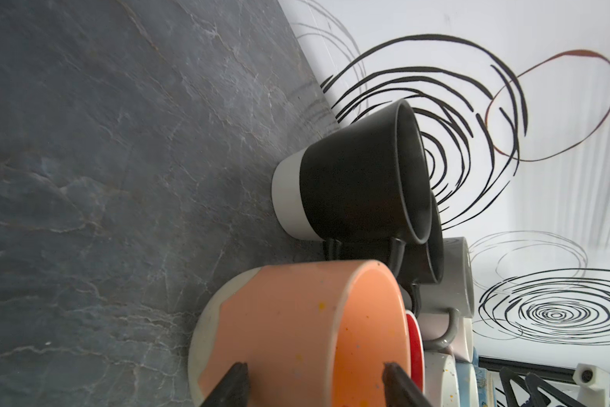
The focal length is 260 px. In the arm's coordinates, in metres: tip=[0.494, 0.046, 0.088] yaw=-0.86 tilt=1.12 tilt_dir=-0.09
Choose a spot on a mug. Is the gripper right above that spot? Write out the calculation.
Mug: pixel (310, 322)
Where the gripper would land: (199, 350)
Offset right in the image ≈ -0.004 m
Offset up in the image ≈ 0.018 m
Image right, in the arm's axes = (cos(yaw), sin(yaw)) = (cos(-0.86), sin(-0.86)) = (0.652, -0.758)
Image up, in the arm's axes = (-sin(yaw), cos(yaw)) = (0.758, 0.652)
Move = offset right × image right + offset up × image up = -0.004 × (0.652, -0.758) + 0.018 × (0.758, 0.652) = (0.011, 0.015) m
New position = tip + move = (0.494, 0.046) + (0.011, 0.015) = (0.505, 0.061) m
Distance to move = √(0.011² + 0.015²) = 0.019 m
Lined up (within 0.02 m)? 0.019 < 0.02, so yes
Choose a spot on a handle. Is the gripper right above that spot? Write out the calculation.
Handle: pixel (437, 344)
Where the gripper would land: (199, 350)
Offset right in the image ≈ 0.194 m
Offset up in the image ≈ -0.021 m, after correcting for the viewing angle (in raw pixels, the point is above the landing spot)
Image right, in the arm's axes = (cos(yaw), sin(yaw)) = (cos(-0.86), sin(-0.86)) = (0.652, -0.758)
Image up, in the arm's axes = (-sin(yaw), cos(yaw)) = (0.758, 0.652)
Move = offset right × image right + offset up × image up = 0.194 × (0.652, -0.758) + (-0.021) × (0.758, 0.652) = (0.111, -0.161) m
New position = tip + move = (0.494, 0.046) + (0.111, -0.161) = (0.605, -0.115) m
Distance to move = √(0.111² + (-0.161)²) = 0.196 m
Lined up (within 0.02 m)? 0.196 ≥ 0.02, so no
